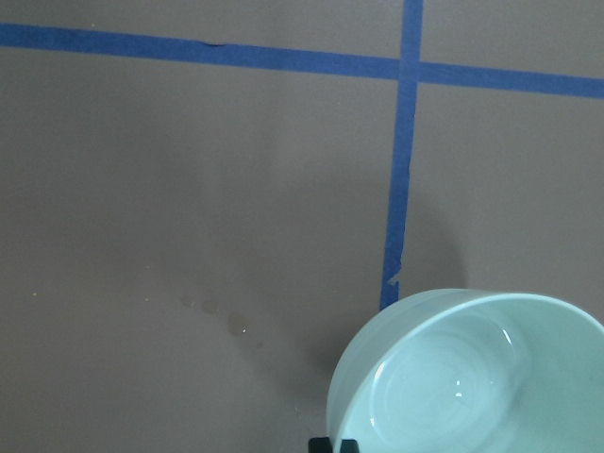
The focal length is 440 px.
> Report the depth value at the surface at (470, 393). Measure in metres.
0.220 metres
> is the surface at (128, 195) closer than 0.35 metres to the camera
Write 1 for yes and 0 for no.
1
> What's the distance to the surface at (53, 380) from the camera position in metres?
0.212 metres
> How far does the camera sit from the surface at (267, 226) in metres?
0.216 metres
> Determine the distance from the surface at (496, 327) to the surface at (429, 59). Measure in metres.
0.135 metres
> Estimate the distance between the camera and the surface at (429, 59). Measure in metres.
0.216 metres
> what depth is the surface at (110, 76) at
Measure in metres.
0.199 metres
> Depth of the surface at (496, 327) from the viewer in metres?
0.211 metres
